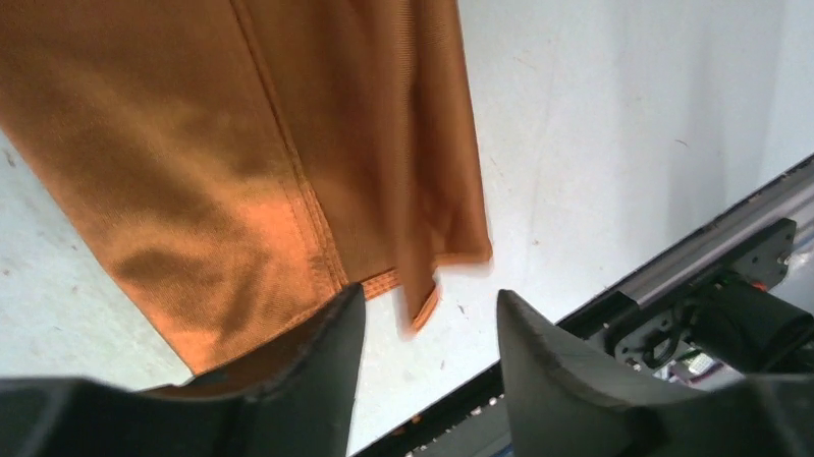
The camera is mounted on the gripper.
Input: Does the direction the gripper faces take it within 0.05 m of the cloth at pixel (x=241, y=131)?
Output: no
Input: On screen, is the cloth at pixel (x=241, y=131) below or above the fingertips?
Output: above
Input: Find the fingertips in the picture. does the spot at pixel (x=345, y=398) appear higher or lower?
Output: lower
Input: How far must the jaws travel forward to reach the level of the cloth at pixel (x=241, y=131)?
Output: 2.2 in
